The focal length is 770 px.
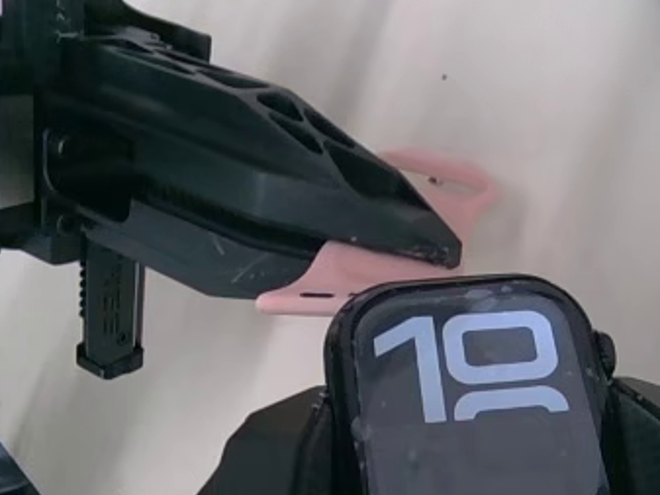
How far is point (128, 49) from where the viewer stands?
137 millimetres

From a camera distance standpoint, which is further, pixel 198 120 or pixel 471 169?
pixel 471 169

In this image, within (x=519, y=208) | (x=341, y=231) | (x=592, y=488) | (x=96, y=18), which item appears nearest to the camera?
(x=592, y=488)

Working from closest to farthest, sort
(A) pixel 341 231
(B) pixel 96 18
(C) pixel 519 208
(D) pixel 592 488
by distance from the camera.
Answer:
(D) pixel 592 488
(A) pixel 341 231
(B) pixel 96 18
(C) pixel 519 208

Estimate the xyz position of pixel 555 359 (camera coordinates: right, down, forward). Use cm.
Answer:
(2.8, 1.4, 9.5)

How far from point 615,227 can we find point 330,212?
0.279 ft

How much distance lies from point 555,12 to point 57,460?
0.844 ft

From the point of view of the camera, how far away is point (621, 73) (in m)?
0.181

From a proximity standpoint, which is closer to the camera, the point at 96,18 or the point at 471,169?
the point at 96,18

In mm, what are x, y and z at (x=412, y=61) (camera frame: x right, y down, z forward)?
(24, -54, 231)

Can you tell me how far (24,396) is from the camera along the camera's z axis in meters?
0.356

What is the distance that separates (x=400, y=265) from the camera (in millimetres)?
122

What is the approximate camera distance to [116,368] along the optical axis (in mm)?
158

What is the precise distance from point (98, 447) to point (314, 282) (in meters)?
0.215

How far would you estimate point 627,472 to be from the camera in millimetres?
86

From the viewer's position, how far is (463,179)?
202 mm

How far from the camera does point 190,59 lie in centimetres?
13.9

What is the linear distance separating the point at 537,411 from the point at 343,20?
0.192 m

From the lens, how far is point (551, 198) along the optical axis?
185 mm

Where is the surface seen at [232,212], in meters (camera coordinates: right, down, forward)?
(-0.015, -0.005, 0.120)

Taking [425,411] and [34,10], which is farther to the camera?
[34,10]

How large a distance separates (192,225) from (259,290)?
1.5 centimetres

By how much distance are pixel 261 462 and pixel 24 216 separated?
87mm
